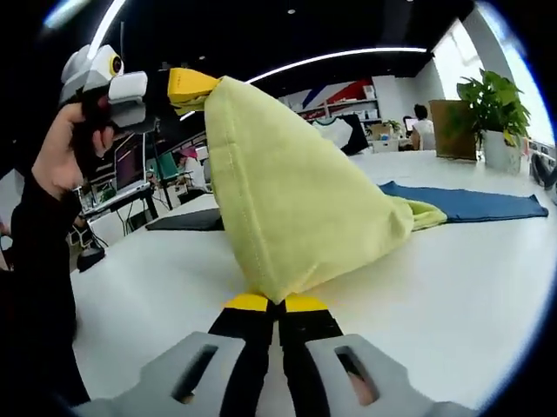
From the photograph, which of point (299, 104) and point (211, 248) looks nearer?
point (211, 248)

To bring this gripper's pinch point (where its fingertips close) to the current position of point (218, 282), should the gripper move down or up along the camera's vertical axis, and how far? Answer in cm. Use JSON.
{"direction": "down", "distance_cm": 2.0}

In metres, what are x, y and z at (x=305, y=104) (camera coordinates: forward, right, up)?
(4.764, 0.867, 3.060)

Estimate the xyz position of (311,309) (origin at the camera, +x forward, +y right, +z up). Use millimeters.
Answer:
(84, 18, -53)

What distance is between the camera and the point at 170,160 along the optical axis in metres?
1.59

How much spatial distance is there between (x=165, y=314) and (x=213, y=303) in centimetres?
5.2

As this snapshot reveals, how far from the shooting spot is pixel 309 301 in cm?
9.3

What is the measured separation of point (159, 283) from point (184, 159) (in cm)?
242.2

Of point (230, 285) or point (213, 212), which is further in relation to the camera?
point (213, 212)

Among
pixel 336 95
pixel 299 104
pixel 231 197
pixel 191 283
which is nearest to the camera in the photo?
pixel 231 197

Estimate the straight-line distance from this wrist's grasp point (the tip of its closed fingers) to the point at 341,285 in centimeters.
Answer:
4.1

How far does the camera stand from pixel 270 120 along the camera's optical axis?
11.4 cm

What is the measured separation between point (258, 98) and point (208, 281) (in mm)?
177

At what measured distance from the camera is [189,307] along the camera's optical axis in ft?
0.45

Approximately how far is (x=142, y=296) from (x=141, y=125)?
0.18 metres

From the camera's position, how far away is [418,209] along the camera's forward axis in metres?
0.19

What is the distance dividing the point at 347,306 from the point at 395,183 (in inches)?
11.60

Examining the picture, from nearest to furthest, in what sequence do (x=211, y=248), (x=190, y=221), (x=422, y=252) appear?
(x=422, y=252) < (x=211, y=248) < (x=190, y=221)

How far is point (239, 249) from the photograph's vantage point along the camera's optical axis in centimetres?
10.7

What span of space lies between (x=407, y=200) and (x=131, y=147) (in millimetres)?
937

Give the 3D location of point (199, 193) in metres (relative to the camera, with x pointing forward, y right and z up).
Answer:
(2.296, -1.024, 0.196)

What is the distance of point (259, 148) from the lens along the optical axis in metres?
0.11

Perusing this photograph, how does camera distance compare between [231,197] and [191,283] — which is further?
[191,283]

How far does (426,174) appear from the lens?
0.35 m

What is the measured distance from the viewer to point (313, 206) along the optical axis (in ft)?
0.36

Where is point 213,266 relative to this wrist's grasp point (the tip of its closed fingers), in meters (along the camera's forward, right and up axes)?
(0.072, -0.085, -0.013)

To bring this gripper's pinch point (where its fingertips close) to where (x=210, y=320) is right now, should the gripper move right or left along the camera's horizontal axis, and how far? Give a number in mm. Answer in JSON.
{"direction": "left", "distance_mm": 64}
